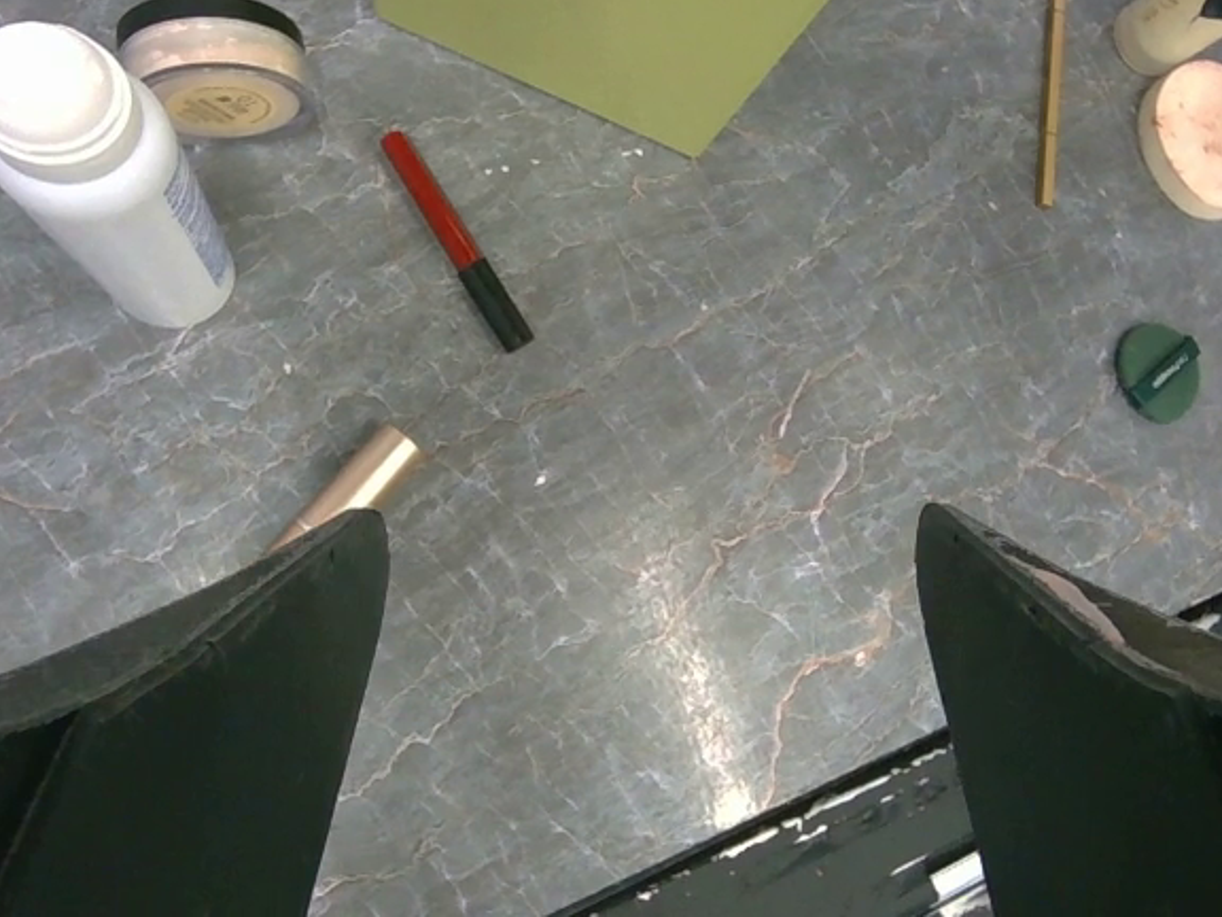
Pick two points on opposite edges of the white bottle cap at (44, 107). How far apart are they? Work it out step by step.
Physical size ~ 3.1 cm
Edge pixels: (35, 164), (58, 26)
Size in pixels = sqrt((58 - 35)**2 + (164 - 26)**2) = 140 px
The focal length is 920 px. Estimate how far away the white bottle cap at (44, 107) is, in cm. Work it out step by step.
Depth = focal length * physical size / size in pixels = 920 * 3.1 / 140 = 20.4 cm
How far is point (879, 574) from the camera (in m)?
0.413
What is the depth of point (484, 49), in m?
0.381
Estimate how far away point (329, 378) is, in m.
0.355
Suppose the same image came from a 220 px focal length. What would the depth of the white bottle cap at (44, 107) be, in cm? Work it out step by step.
Depth = focal length * physical size / size in pixels = 220 * 3.1 / 140 = 4.9 cm
